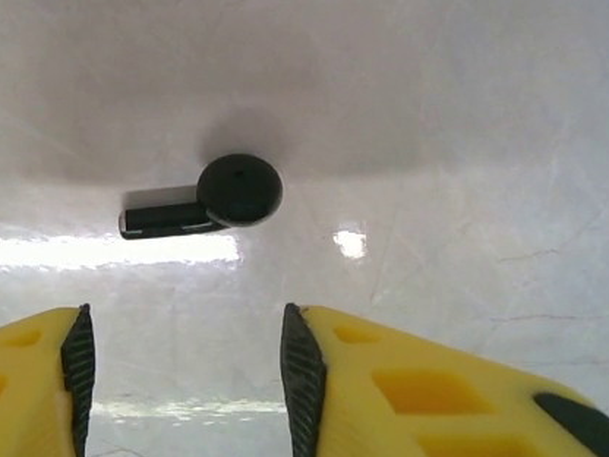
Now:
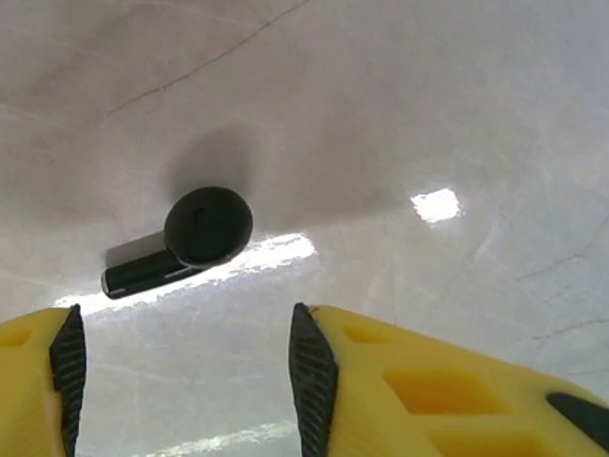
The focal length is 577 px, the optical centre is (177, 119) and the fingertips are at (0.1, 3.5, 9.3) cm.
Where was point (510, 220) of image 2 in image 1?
[509, 203]
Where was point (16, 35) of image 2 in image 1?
out of view
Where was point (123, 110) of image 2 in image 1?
out of view
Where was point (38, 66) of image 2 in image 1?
out of view
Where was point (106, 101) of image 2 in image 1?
out of view
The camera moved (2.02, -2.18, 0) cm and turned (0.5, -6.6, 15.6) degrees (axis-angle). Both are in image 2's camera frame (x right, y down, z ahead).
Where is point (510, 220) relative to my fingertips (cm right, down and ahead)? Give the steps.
Same point in image 1: (509, 203)
Lens distortion: small
Without the rotation = (509, 203) rotated by (-0.5, 6.6, -15.6) degrees = (616, 106)
Shift in y = 106 - 220 = -114 px
Pixels from centre = 106 - 119 = -13 px
Depth = (focal length * move down - pixels from centre * move ahead) / shift = (577 * (-2.18) - (-13) * 0) / (-114) = (-1257.86 - 0) / (-114) = -1257.86 / (-114) = 11.0 cm
Right of the camera = (x - centre x) * depth / focal length = (510 - 177) * 11.0 / 577 = 6.3 cm
Down from the camera = (y - centre y) * depth / focal length = (220 - 119) * 11.0 / 577 = 1.9 cm
From the fingertips = (right, down, depth) - fingertips = (6.3, 1.9, 11.0) - (0.1, 3.5, 9.3) = (6.2, -1.6, 1.7) cm
Is that point where the fingertips would close? no
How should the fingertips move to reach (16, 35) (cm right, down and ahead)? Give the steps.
Same point in image 1: out of view, so can't triangulate
Estimated depth ≈ 9.8 cm
Right of the camera = (x - centre x) * depth / focal length = (16 - 177) * 9.8 / 577 = -2.7 cm
Down from the camera = (y - centre y) * depth / focal length = (35 - 119) * 9.8 / 577 = -1.4 cm
From the fingertips = (right, down, depth) - fingertips = (-2.7, -1.4, 9.8) - (0.1, 3.5, 9.3) = (-2.8, -4.9, 0.5) cm
Is that point where the fingertips would close? no
